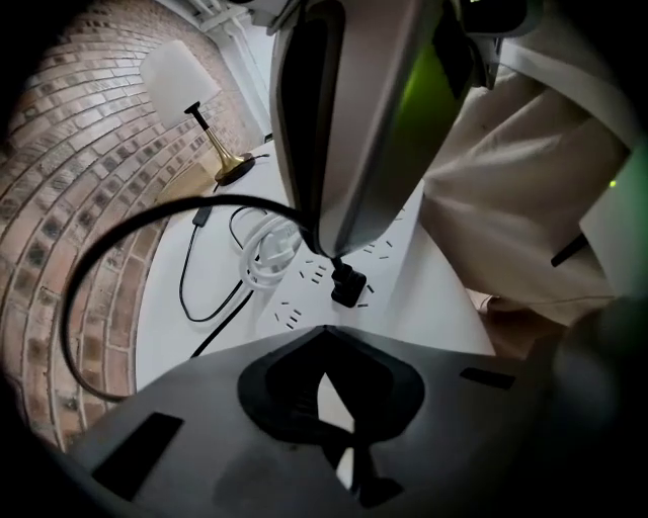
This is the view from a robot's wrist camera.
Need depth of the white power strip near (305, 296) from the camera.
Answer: Approx. 0.131 metres.
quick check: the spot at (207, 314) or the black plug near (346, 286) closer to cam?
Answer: The black plug near (346, 286).
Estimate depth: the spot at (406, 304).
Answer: Approx. 0.128 metres.
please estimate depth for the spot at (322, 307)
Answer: Approx. 0.125 metres.
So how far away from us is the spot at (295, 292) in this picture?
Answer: Approx. 0.133 metres.
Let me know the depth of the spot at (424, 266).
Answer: Approx. 0.140 metres.
